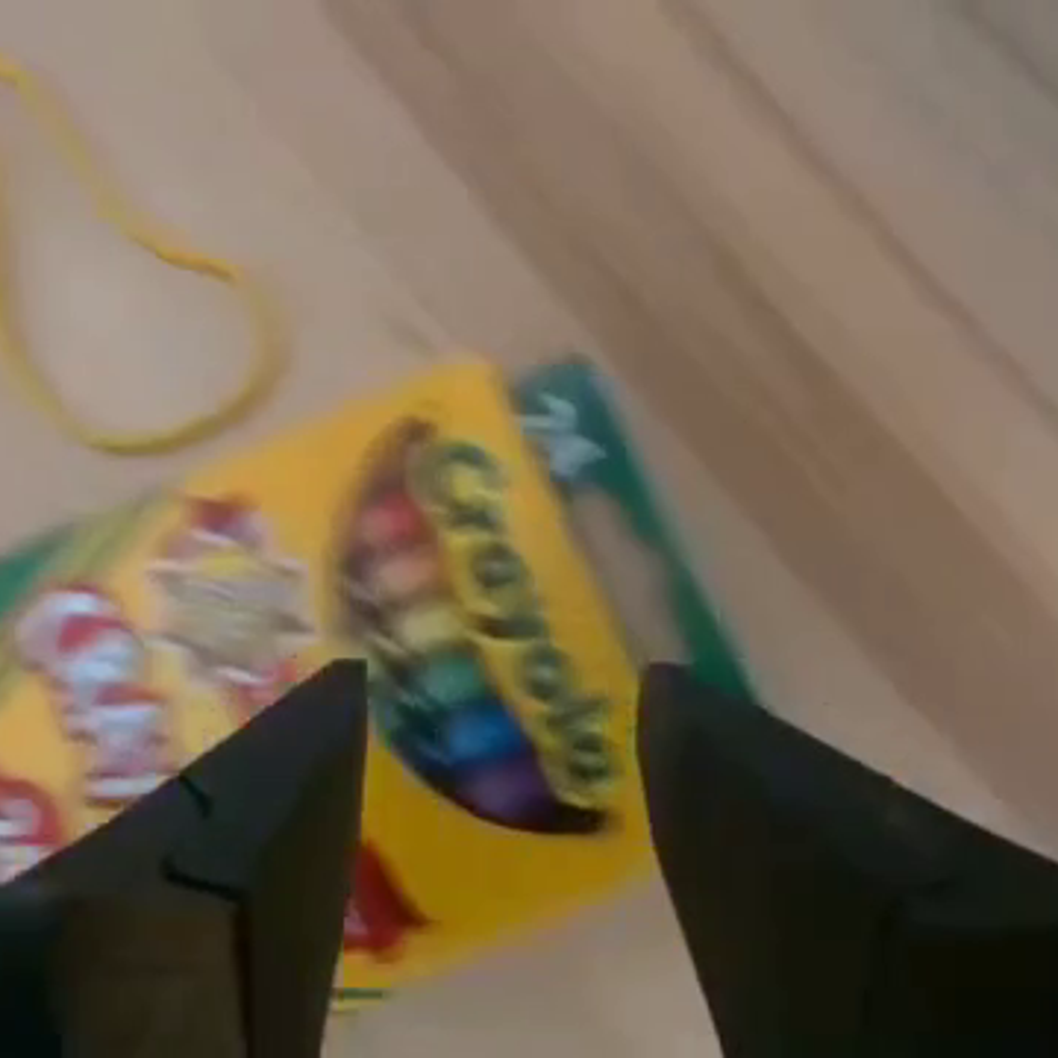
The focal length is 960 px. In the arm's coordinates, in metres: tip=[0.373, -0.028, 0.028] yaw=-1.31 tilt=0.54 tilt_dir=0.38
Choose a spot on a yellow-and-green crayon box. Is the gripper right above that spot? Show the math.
Yellow-and-green crayon box: pixel (427, 583)
Where the gripper would land: (521, 697)
Error right in the picture ≈ -0.012 m
Error up in the picture ≈ 0.014 m
Picture right, in the arm's axes = (cos(yaw), sin(yaw)) = (cos(-1.31), sin(-1.31)) = (0.258, -0.966)
Picture up, in the arm's axes = (-sin(yaw), cos(yaw)) = (0.966, 0.258)
Move = error right × picture right + error up × picture up = -0.012 × (0.258, -0.966) + 0.014 × (0.966, 0.258) = (0.010, 0.015) m
New position = tip + move = (0.373, -0.028) + (0.010, 0.015) = (0.383, -0.013) m
Length of the move = √(0.010² + 0.015²) = 0.018 m
Lined up (within 0.02 m)? 0.018 < 0.02, so yes
